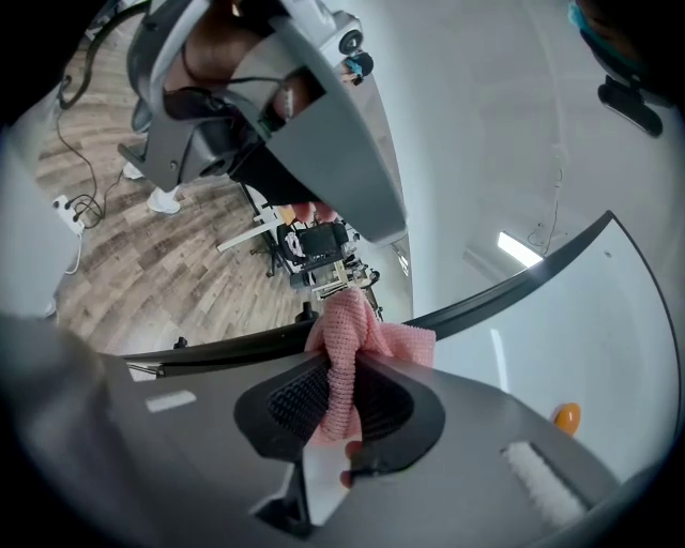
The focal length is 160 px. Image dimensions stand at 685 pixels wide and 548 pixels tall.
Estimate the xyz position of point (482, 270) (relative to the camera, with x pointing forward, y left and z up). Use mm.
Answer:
(2448, -2528, -4)

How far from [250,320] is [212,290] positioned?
18.86 inches

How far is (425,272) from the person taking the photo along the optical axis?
3.15 metres

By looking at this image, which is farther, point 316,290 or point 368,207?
point 316,290

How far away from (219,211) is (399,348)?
1889mm

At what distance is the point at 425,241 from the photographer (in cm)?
273.6

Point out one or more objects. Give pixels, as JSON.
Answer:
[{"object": "pink cloth", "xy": [353, 337]}]

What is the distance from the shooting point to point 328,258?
2.64 metres

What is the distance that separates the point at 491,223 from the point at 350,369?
3.27 metres

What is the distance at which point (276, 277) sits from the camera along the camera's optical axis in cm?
214.9

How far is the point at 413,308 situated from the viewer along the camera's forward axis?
376.9 cm

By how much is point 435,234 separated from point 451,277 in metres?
1.36

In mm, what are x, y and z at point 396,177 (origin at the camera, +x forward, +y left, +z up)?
(2153, -774, 1382)

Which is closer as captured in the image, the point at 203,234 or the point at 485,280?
the point at 203,234

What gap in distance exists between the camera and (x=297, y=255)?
6.316 ft

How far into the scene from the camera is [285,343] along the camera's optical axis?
0.13 meters

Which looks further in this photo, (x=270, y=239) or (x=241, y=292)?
(x=270, y=239)

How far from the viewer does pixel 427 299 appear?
12.036 ft
